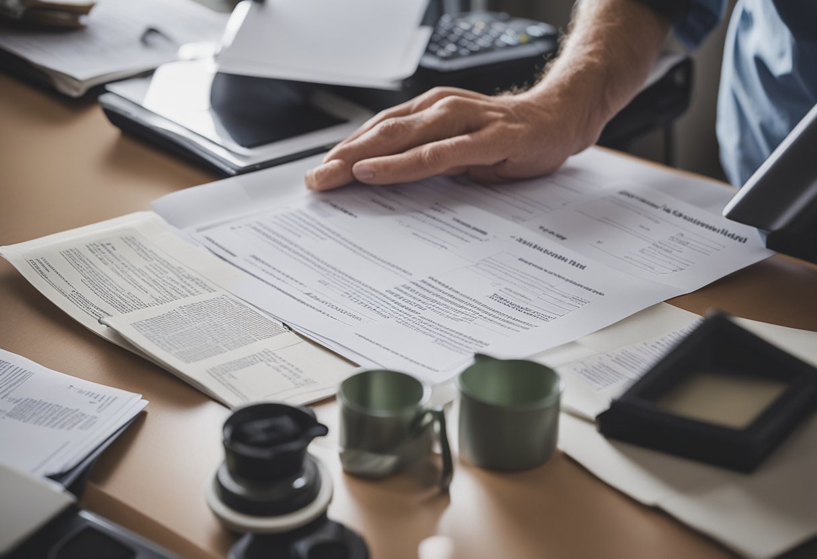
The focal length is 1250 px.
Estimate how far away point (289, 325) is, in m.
0.88
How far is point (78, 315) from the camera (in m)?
0.88
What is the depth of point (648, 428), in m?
0.76
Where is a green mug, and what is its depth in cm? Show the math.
Pixel: (389, 424)
Edges: (340, 388), (452, 473)
Size in pixels = sqrt((452 - 340)**2 + (473 - 388)**2) = 141 px
Actual size ~ 8.5 cm
Depth = focal length * actual size / size in pixels = 1250 * 8.5 / 141 = 75.4 cm
